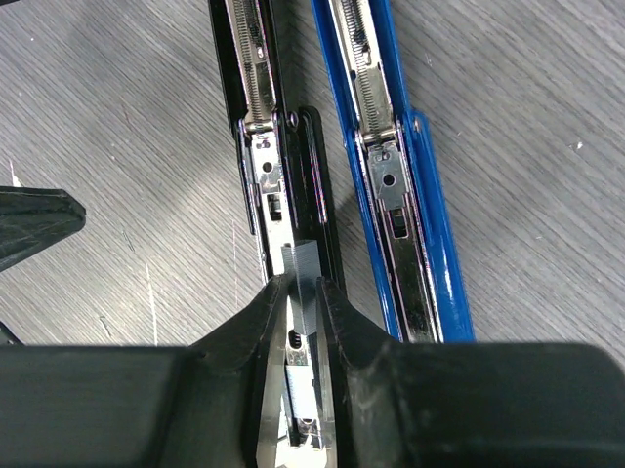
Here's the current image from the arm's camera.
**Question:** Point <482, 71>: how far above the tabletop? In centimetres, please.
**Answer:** 0.0

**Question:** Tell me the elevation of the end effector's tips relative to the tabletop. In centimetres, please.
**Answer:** 2.9

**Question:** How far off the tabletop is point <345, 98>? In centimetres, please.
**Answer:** 2.3

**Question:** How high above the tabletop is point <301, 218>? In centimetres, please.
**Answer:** 2.4

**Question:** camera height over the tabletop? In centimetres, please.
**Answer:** 16.1

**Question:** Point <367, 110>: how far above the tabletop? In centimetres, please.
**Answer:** 2.3

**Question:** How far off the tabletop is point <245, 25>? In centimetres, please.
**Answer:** 2.1

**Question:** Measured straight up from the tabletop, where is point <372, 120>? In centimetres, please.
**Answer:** 2.4

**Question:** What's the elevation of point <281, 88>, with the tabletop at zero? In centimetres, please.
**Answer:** 2.2

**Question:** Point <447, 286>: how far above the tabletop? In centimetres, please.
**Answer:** 1.8

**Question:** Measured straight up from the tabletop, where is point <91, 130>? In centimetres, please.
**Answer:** 0.0

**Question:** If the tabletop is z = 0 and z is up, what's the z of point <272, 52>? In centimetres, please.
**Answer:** 2.1

